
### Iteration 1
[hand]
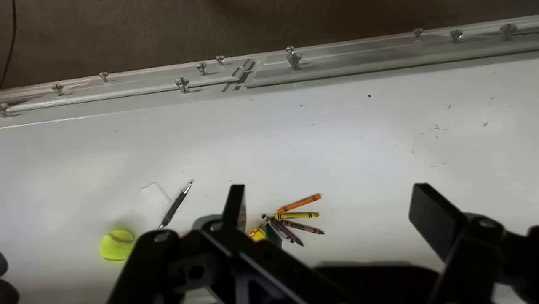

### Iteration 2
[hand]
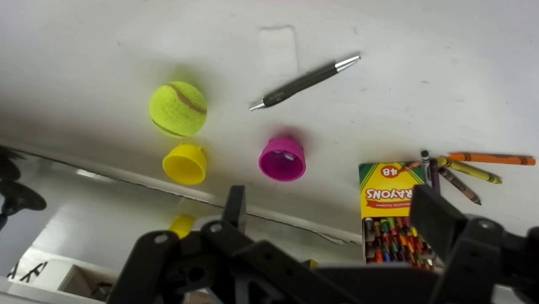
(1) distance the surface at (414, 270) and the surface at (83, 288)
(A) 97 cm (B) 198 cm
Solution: (A) 97 cm
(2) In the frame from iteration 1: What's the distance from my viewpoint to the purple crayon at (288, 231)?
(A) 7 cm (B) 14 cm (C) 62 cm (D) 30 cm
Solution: (C) 62 cm
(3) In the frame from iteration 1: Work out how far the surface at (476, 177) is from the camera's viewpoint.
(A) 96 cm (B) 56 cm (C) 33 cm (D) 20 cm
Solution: (B) 56 cm
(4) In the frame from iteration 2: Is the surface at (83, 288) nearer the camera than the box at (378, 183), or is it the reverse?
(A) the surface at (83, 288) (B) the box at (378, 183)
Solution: (B) the box at (378, 183)
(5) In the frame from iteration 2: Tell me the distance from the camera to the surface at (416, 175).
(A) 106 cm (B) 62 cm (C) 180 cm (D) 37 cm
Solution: (D) 37 cm
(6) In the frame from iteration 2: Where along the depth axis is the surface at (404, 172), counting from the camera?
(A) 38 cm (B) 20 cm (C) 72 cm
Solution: (A) 38 cm
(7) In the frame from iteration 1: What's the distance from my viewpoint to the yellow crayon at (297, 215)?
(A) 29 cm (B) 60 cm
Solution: (B) 60 cm
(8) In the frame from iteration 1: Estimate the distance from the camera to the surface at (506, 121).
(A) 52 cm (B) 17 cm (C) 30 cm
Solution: (A) 52 cm
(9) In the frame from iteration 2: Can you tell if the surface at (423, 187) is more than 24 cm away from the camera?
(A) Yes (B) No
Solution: (B) No
